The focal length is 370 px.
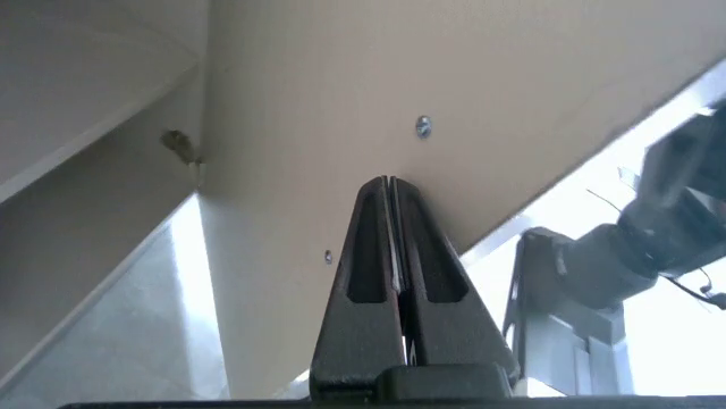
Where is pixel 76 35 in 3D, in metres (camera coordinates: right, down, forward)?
(-0.309, -0.189, 0.396)

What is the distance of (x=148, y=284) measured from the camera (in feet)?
2.235

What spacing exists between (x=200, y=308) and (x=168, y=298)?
2.35 inches

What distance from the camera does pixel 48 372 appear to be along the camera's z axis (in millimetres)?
565

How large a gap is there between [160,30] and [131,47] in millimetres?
43

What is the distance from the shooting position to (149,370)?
61.7cm

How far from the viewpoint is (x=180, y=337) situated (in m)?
0.663

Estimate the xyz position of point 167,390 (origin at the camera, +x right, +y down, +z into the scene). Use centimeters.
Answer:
(-32.5, 30.1, 61.4)

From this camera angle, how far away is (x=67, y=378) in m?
0.569

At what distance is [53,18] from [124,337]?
1.603ft

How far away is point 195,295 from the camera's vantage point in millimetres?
704

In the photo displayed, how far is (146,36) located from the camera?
0.436 meters

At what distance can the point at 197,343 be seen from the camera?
26.41 inches

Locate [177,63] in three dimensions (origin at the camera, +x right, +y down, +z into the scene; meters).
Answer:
(-0.220, -0.176, 0.439)

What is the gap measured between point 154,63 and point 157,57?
1.1 centimetres

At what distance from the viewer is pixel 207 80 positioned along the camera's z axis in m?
0.460
